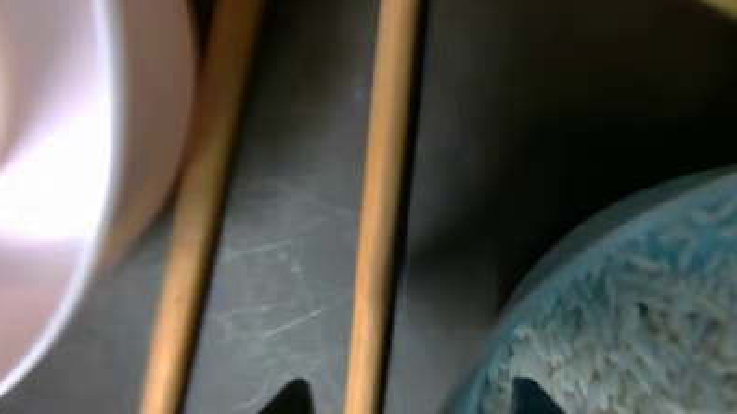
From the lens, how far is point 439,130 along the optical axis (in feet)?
0.38

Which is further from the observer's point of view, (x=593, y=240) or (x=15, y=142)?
(x=15, y=142)

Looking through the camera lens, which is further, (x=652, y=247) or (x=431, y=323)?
(x=431, y=323)

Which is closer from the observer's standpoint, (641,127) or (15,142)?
(641,127)

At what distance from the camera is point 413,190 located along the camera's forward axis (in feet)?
0.40

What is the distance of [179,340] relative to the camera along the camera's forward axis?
0.14 meters

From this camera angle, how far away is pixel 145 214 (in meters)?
0.12

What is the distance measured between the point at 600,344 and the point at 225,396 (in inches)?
3.26

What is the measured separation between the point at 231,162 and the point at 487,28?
5.7 cm

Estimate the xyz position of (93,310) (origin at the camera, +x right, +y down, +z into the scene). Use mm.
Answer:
(-62, 23, 139)

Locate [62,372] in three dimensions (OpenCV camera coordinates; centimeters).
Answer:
(-7.1, 3.9, 14.4)

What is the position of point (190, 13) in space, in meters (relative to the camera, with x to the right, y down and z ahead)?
(-0.035, -0.038, 0.120)

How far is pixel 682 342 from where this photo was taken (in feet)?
0.35

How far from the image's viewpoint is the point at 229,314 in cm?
13.4

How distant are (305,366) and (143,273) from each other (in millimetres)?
41

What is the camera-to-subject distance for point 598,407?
10.8 cm

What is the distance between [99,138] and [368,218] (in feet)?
0.19

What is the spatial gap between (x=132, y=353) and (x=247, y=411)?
0.096 feet

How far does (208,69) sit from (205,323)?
0.180 ft

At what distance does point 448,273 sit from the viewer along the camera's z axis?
123mm

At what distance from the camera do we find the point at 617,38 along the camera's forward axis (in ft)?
0.35
